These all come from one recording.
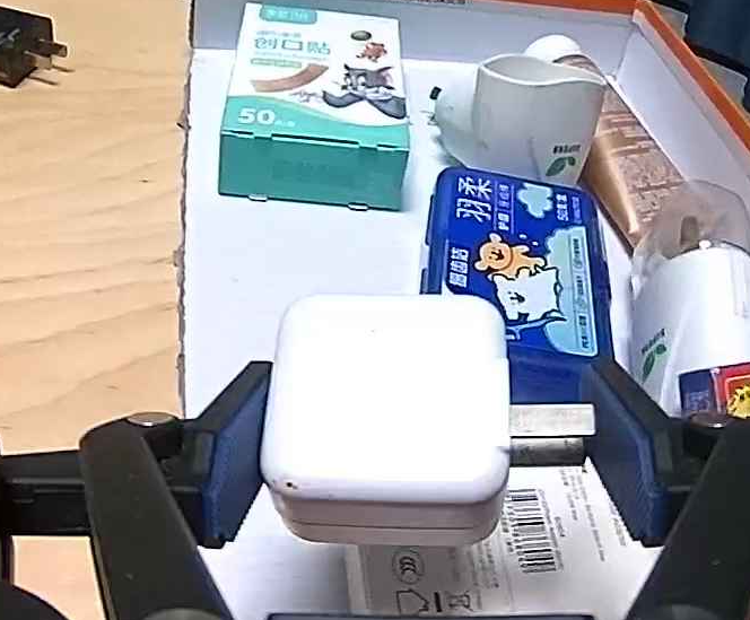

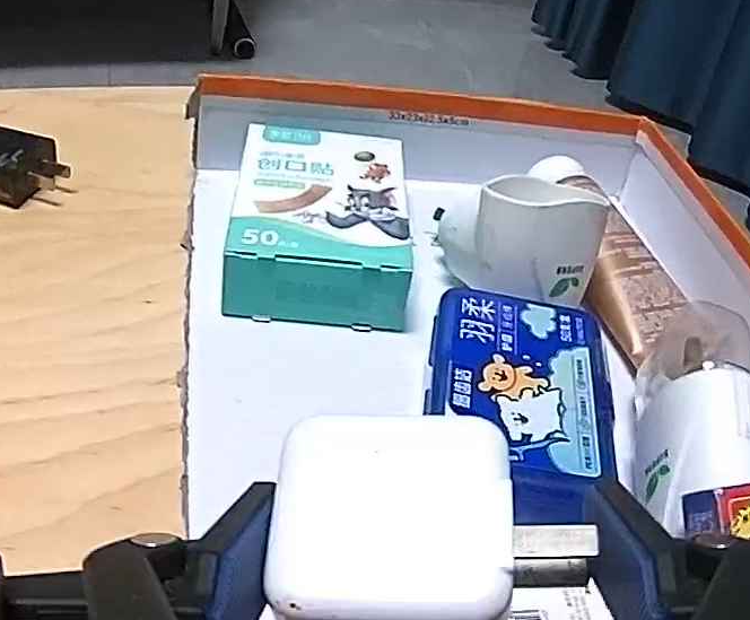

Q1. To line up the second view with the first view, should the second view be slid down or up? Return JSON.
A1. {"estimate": "up"}

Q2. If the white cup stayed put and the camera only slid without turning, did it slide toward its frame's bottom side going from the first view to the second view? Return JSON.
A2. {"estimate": "no"}

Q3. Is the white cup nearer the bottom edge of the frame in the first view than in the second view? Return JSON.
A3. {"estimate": "no"}

